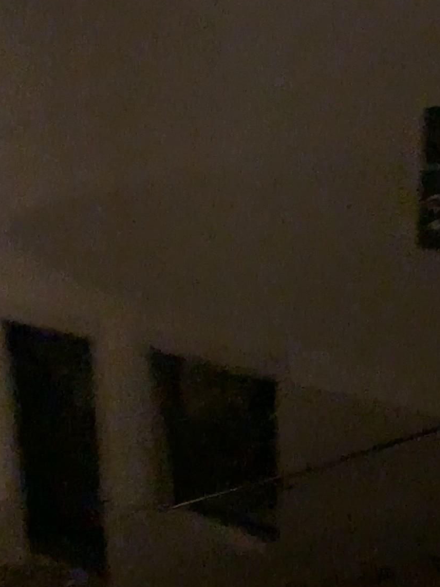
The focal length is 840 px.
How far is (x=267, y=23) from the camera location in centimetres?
473

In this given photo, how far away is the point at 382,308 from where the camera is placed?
4595 mm

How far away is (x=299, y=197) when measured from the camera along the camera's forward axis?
4.82 m

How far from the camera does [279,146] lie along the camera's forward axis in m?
4.83

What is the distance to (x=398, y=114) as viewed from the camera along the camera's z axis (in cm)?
430

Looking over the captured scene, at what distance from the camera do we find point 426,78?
416 centimetres

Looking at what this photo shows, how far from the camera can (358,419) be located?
16.0 feet

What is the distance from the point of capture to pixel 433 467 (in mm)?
4562

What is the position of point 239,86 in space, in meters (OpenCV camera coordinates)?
(0.12, -1.21, 4.97)

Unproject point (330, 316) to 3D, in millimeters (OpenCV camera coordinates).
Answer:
(647, 136, 4858)

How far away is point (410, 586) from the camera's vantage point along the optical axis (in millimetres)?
4348
